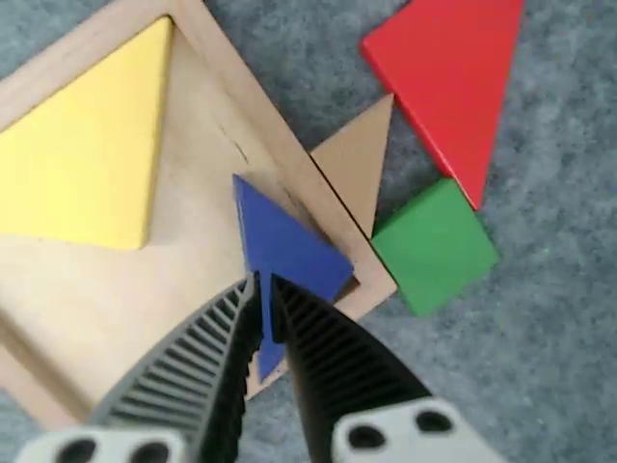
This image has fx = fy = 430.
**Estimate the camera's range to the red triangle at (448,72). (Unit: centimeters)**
approx. 14cm

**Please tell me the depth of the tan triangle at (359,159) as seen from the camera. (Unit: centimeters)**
approx. 15cm

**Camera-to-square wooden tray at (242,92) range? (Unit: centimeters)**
approx. 14cm

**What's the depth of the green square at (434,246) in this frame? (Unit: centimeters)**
approx. 16cm

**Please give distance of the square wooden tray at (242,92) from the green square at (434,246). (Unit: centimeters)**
approx. 8cm

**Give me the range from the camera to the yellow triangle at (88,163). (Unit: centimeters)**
approx. 13cm

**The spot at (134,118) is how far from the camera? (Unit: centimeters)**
approx. 13cm

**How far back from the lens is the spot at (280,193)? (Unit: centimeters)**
approx. 15cm

